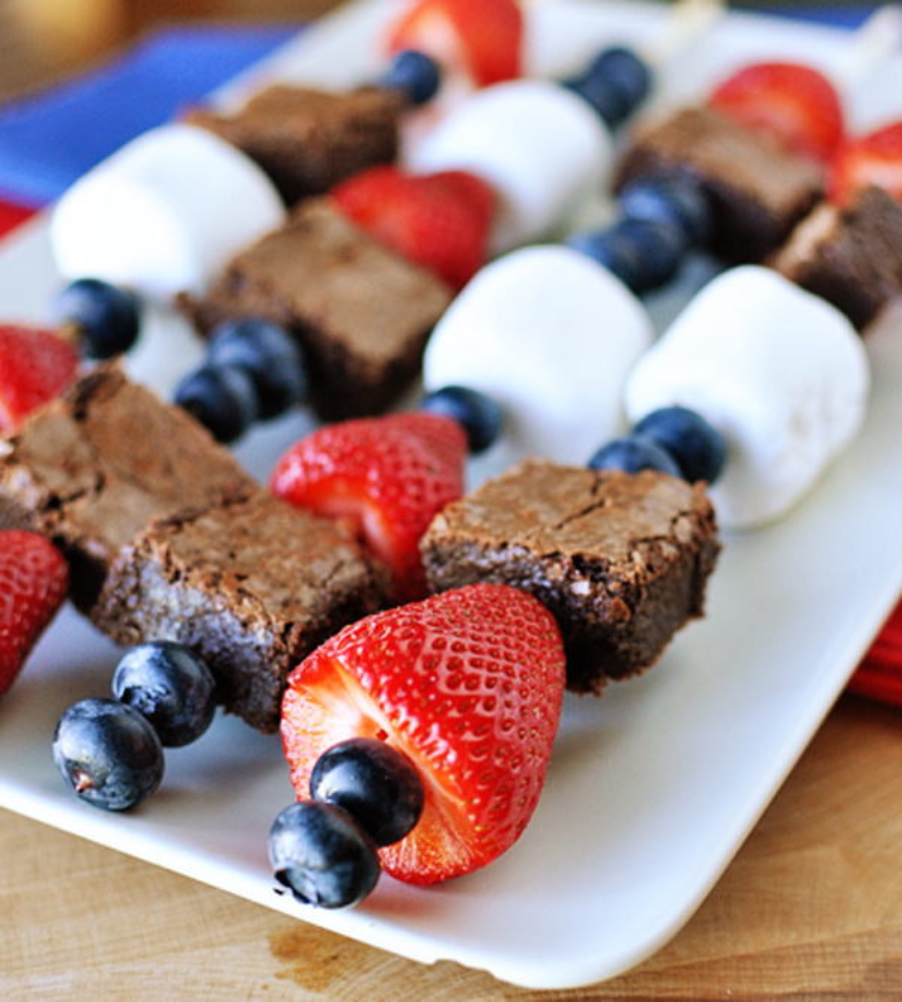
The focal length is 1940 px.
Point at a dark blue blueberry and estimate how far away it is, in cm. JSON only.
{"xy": [635, 251], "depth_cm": 31.3}
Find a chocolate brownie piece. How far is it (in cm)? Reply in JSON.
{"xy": [587, 556], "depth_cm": 23.3}
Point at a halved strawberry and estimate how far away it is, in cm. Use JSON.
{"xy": [441, 717], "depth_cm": 20.9}
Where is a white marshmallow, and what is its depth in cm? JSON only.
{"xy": [761, 386], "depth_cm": 26.8}
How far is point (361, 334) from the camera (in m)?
0.294
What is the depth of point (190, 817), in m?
0.227
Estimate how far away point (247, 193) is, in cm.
31.9
